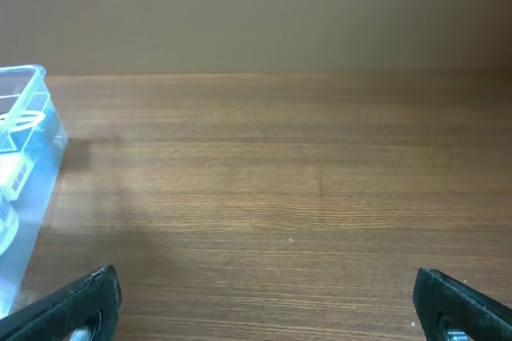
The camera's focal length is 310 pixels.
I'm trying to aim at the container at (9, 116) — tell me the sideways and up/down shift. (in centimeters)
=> 24.1 left / 0.0 up
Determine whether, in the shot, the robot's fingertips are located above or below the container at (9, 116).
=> below
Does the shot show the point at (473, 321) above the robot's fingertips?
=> no
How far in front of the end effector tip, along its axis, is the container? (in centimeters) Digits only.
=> 19.6
